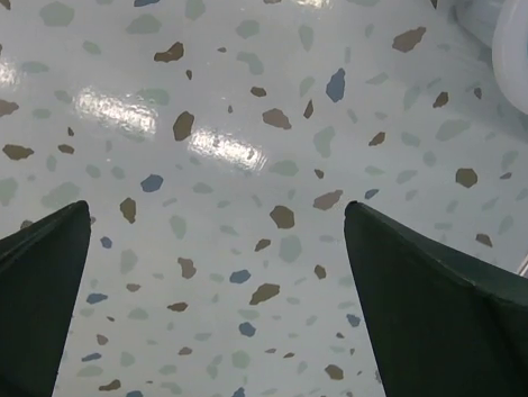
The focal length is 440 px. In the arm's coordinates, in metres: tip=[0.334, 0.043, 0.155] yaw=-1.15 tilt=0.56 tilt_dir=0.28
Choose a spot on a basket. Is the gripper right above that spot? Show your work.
Basket: pixel (521, 50)
Going straight down, the gripper lands at: (198, 114)
Offset right in the picture ≈ 0.128 m
Offset up in the picture ≈ 0.050 m
Picture right, in the arm's axes = (cos(yaw), sin(yaw)) = (cos(-1.15), sin(-1.15)) = (0.408, -0.913)
Picture up, in the arm's axes = (-sin(yaw), cos(yaw)) = (0.913, 0.408)
Move = offset right * picture right + offset up * picture up = 0.128 * (0.408, -0.913) + 0.050 * (0.913, 0.408) = (0.098, -0.096) m
Target = tip + move = (0.334, 0.043) + (0.098, -0.096) = (0.432, -0.053) m
Length of the move = sqrt(0.098^2 + (-0.096)^2) = 0.137 m
Lined up (within 0.02 m)? 0.137 >= 0.02, so no
